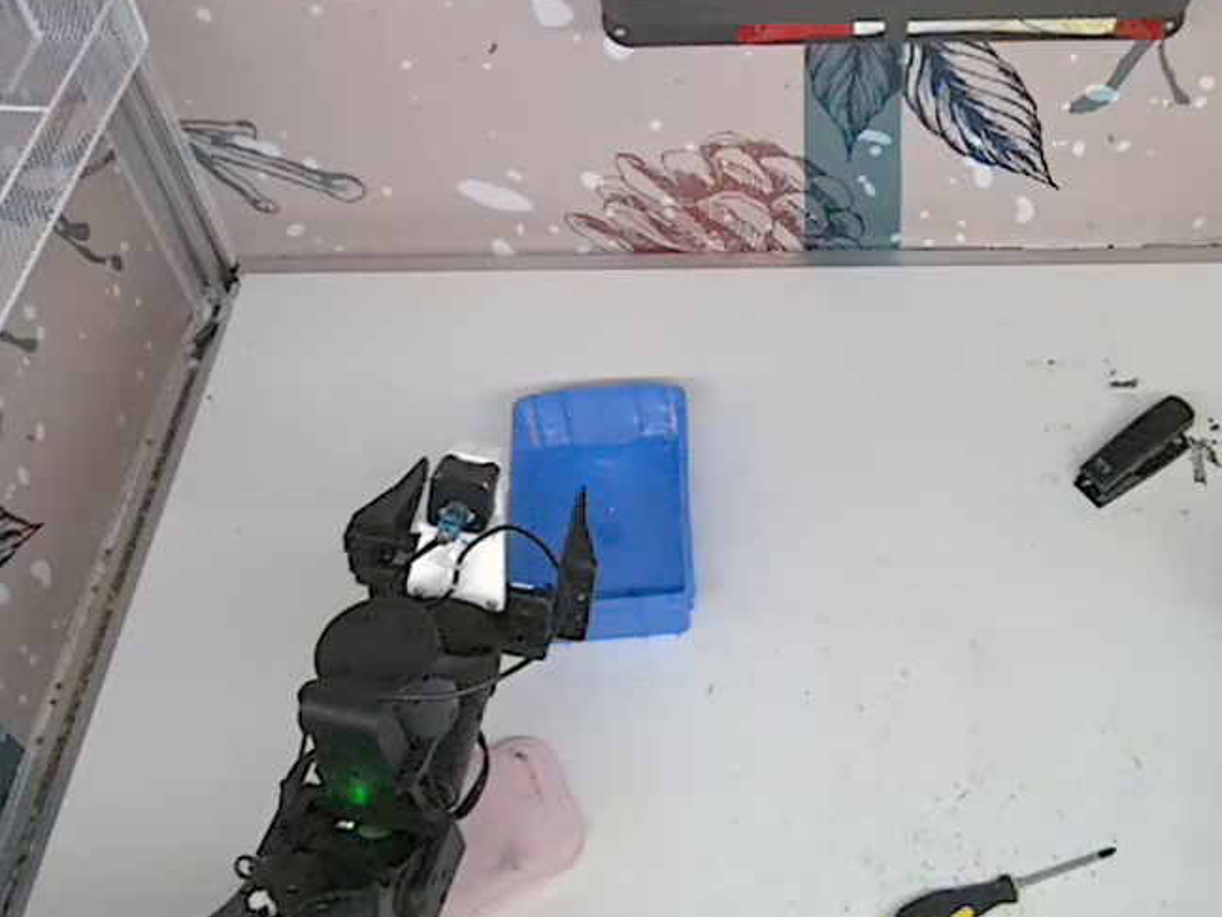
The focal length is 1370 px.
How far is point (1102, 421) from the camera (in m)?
1.104
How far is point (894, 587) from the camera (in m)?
1.021
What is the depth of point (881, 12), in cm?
90.6
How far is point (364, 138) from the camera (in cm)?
117.8
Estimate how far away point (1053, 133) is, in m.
1.191
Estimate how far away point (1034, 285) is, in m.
1.252
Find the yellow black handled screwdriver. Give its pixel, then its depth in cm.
(947, 912), 84.5 cm
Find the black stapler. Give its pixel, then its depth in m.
(1155, 440), 1.060 m
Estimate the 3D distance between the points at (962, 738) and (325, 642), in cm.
47.3
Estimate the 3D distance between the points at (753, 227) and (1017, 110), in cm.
26.0
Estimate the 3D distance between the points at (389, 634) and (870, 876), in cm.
38.9
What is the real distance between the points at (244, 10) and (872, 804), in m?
0.773
